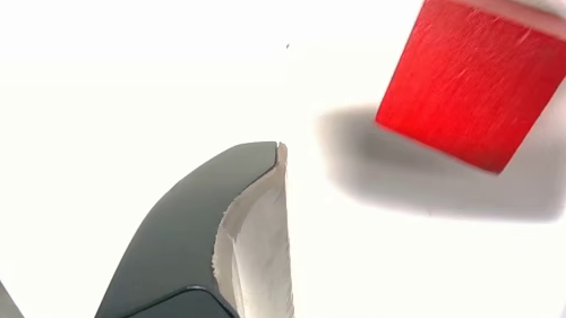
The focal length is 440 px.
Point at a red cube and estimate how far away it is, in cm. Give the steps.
Position in the image: (479, 75)
Opposite edges: (406, 44), (546, 104)
Size in pixels = √((546 - 406)² + (104 - 44)²) = 152 px
True size ≈ 4.2 cm
Depth = focal length · true size / size in pixels = 440 · 4.2 / 152 = 12.2 cm
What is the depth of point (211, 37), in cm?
19.2
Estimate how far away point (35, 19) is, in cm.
22.6
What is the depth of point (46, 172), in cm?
28.4
